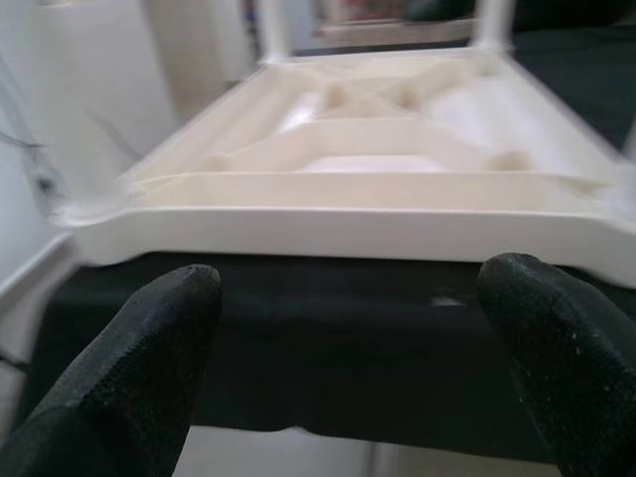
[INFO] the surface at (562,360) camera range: 2.8 inches
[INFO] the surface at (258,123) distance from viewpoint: 17.2 inches
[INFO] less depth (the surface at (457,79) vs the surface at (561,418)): The surface at (561,418)
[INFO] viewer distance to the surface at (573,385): 2.7 inches
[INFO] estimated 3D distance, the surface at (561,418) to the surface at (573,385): 0.3 inches
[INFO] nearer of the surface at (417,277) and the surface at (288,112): The surface at (417,277)
